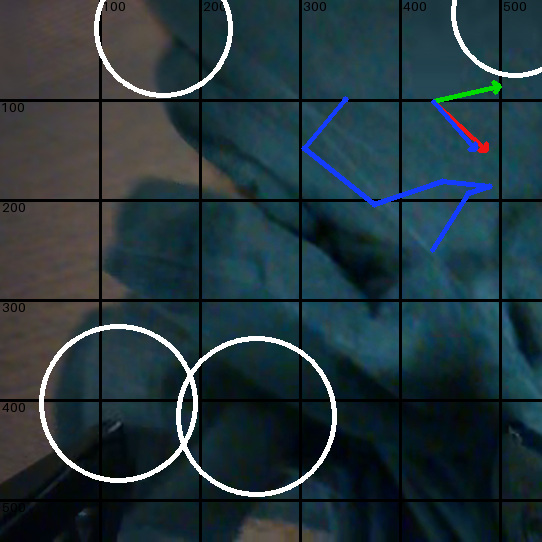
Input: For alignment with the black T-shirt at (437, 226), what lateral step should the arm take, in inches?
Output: right 1.3 in
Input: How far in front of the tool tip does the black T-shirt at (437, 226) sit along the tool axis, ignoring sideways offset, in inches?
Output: approx. 1.9 in
